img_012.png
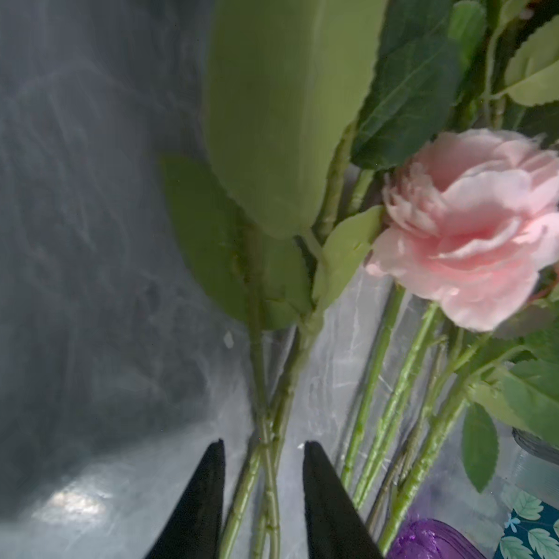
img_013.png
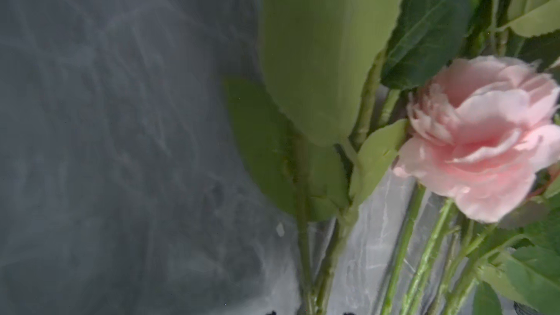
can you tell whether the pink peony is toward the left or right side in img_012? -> right
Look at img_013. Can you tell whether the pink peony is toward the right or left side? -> right
